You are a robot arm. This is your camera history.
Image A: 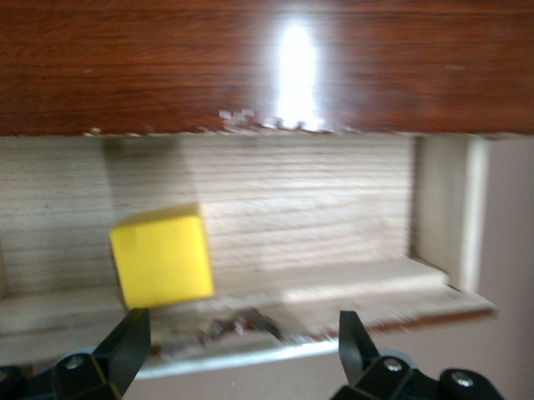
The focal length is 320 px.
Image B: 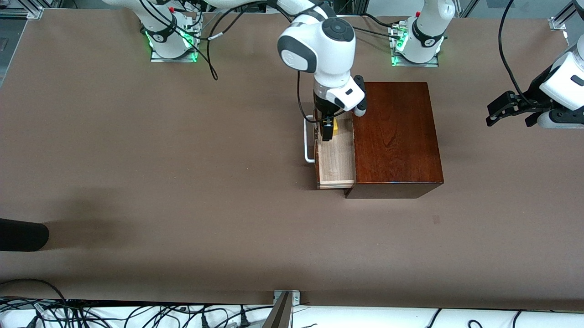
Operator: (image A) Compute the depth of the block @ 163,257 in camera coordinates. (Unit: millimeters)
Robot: 179
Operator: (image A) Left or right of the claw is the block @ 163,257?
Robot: left
